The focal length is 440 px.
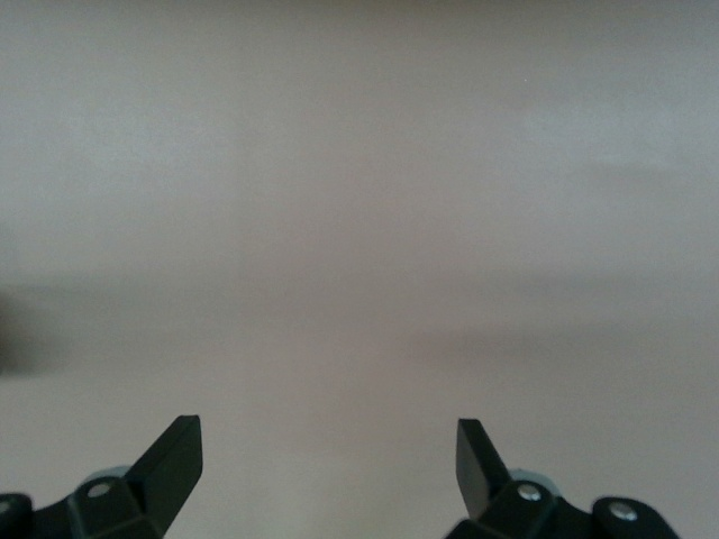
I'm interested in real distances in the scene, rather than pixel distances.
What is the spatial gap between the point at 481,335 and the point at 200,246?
1.267 ft

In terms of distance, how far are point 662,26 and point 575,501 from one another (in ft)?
2.126

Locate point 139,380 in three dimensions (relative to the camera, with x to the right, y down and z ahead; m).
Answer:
(-0.300, 0.147, 0.583)

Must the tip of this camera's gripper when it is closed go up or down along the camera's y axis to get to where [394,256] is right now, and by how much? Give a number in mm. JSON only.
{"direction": "up", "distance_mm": 79}

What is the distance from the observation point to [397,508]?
2.067ft

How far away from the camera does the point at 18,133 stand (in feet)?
1.711

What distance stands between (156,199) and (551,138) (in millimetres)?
499

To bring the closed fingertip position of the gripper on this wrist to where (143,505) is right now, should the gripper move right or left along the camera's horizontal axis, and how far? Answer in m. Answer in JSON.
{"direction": "left", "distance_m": 0.048}

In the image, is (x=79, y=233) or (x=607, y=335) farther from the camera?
(x=607, y=335)

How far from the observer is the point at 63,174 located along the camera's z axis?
1.746 ft

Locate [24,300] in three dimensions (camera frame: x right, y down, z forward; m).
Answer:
(-0.439, 0.038, 0.559)

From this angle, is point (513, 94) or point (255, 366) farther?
point (255, 366)

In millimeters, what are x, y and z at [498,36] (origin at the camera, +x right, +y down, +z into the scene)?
(163, -282, 518)

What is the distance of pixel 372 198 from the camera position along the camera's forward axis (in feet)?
1.799

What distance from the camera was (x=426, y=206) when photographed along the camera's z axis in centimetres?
55.2

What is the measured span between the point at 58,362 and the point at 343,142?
47.6 centimetres

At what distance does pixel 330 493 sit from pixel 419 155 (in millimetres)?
486

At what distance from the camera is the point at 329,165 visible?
21.24 inches

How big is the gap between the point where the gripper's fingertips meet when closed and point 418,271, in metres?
0.416

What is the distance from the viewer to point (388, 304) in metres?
0.574

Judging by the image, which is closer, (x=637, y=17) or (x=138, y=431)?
(x=637, y=17)

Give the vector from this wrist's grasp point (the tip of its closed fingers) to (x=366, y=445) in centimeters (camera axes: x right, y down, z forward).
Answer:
(1.7, 18.5, 44.6)

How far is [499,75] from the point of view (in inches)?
20.71

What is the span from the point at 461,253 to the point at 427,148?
13.9 cm

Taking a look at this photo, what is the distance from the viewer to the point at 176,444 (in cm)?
13.0
